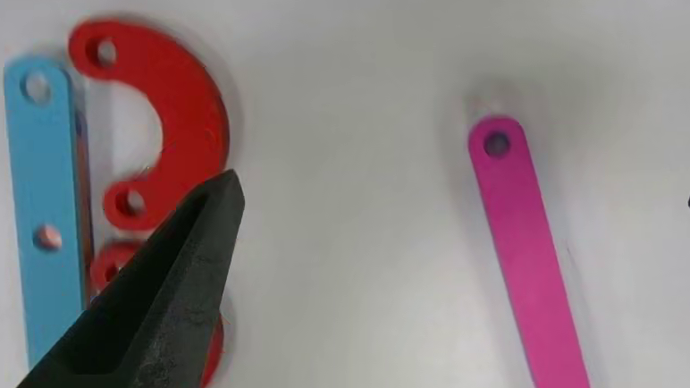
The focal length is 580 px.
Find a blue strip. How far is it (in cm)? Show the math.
Position in the image: (42, 122)
Endpoints: (15, 212), (80, 206)
Size in pixels = √((80 - 15)² + (212 - 206)²) = 65 px
Real size ≈ 2.2 cm
Depth = focal length · real size / size in pixels = 580 · 2.2 / 65 = 19.6 cm
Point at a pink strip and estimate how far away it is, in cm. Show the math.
Position in the image: (499, 144)
Endpoints: (507, 288), (560, 274)
Size in pixels = √((560 - 507)² + (288 - 274)²) = 55 px
Real size ≈ 2.0 cm
Depth = focal length · real size / size in pixels = 580 · 2.0 / 55 = 21.1 cm
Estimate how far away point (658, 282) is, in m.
0.218
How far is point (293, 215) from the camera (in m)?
0.207
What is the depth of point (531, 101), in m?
0.200
